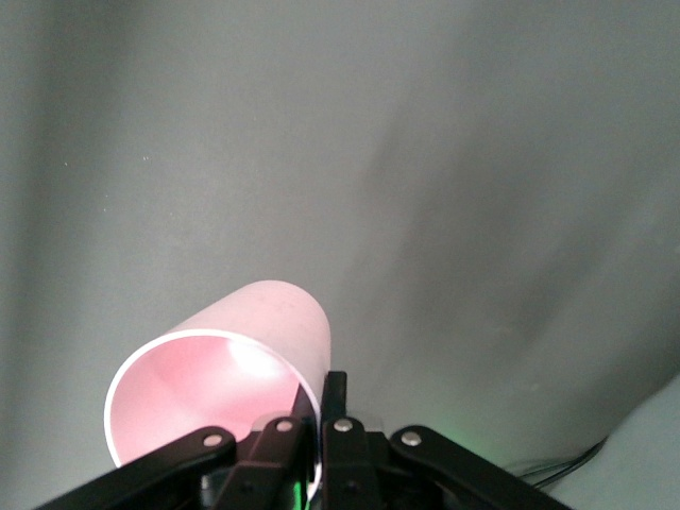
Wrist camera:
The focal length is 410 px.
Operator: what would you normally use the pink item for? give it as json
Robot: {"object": "pink cup", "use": "holding drinks"}
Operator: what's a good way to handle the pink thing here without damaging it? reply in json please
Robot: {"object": "pink cup", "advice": "grip the wall gently so it doesn't bend or crack, and keep it steady while moving it"}
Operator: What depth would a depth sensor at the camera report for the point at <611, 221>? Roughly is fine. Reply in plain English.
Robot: Roughly 587 mm.
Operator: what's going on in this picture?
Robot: a black robotic gripper is holding a pink cup by its rim in front of a plain grey surface.
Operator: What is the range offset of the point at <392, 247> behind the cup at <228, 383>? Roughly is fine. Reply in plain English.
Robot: 415 mm, approximately.
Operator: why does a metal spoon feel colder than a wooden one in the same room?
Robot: metal conducts heat away from your hand faster than wood does.
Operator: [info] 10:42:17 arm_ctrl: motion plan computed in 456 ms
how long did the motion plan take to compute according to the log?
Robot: 456 ms
